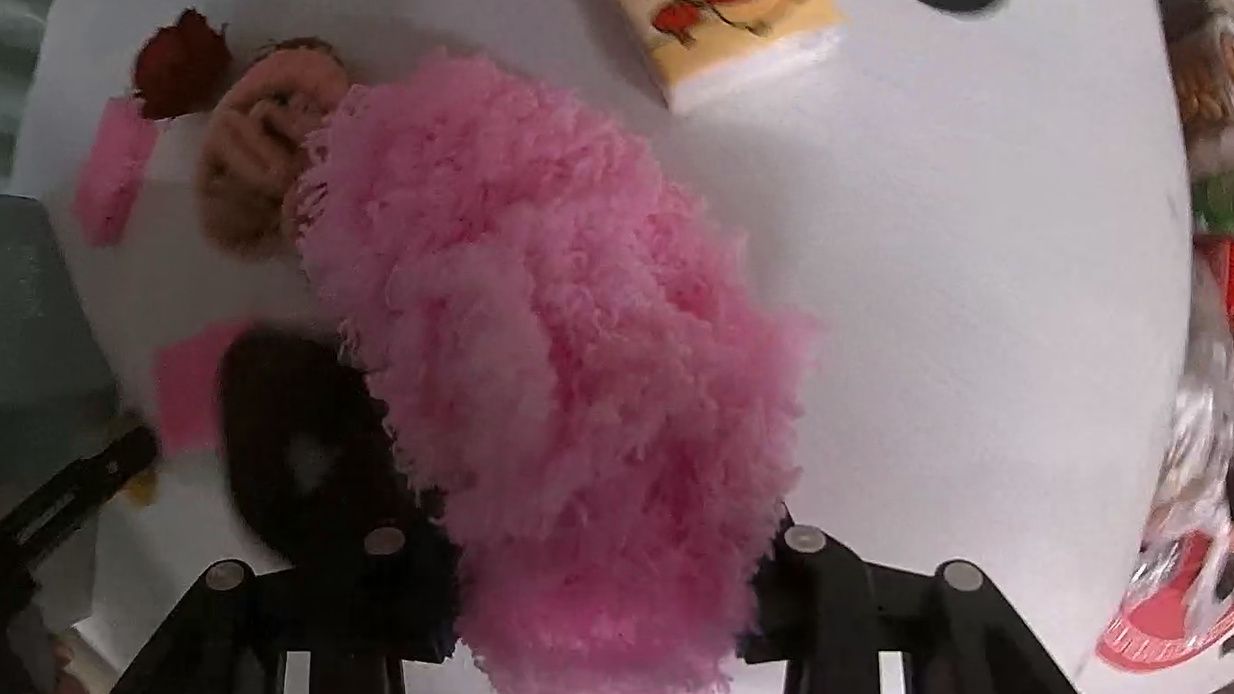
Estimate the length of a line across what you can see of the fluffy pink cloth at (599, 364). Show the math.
Real size ≈ 6.6 cm
Opposite edges: (399, 450), (752, 300)
Size in pixels = sqrt((752 - 399)^2 + (450 - 300)^2) = 384 px
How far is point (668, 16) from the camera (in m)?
0.127
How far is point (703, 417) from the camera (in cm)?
8.2
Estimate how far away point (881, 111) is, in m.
0.135
